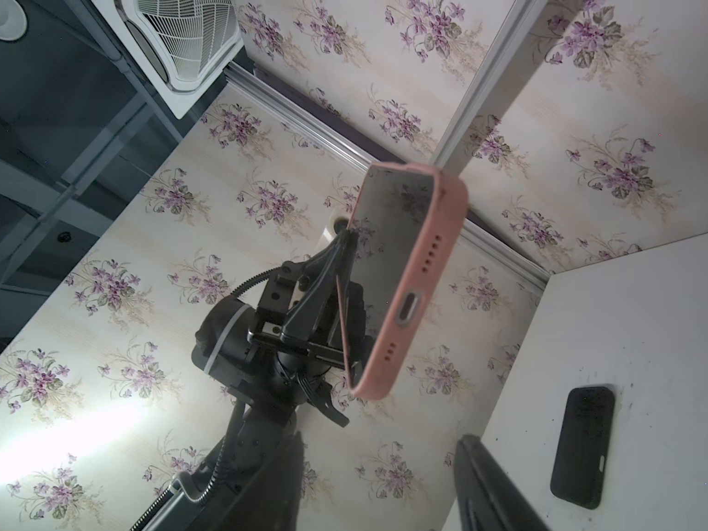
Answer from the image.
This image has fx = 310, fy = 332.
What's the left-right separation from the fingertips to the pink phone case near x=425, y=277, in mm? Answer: 15 mm to the right
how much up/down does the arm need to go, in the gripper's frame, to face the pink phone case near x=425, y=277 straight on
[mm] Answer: 48 mm up
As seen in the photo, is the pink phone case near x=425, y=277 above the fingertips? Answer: yes
